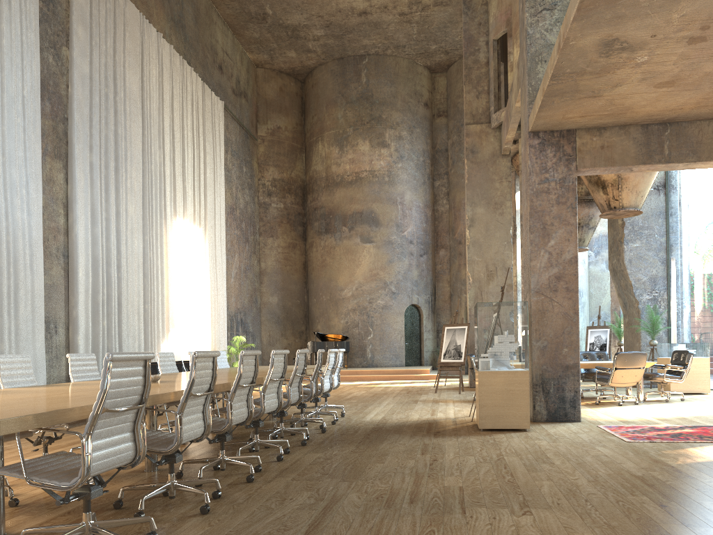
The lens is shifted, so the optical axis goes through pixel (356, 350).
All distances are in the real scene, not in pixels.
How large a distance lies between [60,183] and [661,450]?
415 inches

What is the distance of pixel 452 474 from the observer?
4.88 m

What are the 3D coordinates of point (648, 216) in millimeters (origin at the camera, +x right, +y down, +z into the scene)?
(6676, -3061, 13986)

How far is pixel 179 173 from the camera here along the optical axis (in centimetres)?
1566

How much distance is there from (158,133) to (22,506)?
40.7 ft

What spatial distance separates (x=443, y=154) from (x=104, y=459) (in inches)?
886

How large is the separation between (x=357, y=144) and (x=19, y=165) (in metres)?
14.1

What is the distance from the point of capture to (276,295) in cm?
2304

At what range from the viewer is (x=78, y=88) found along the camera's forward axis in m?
11.4

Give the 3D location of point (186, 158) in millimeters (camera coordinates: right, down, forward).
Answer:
(-4425, -5004, 15971)

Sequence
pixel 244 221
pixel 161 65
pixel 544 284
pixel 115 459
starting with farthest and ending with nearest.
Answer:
pixel 244 221
pixel 161 65
pixel 544 284
pixel 115 459

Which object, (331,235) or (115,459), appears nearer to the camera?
(115,459)

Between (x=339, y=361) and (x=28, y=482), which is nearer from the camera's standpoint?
(x=28, y=482)

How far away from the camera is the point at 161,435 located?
416 cm

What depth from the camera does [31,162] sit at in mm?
10037

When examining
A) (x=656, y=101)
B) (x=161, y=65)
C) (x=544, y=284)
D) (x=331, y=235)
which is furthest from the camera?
(x=331, y=235)

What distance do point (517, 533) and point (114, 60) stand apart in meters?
13.1

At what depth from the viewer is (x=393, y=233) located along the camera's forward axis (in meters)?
22.0

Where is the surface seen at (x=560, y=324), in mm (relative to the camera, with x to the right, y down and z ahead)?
(2687, -334, 8074)

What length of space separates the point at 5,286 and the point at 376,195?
48.3ft

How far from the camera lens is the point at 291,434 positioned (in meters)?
7.28

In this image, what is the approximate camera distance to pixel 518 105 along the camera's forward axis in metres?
11.9
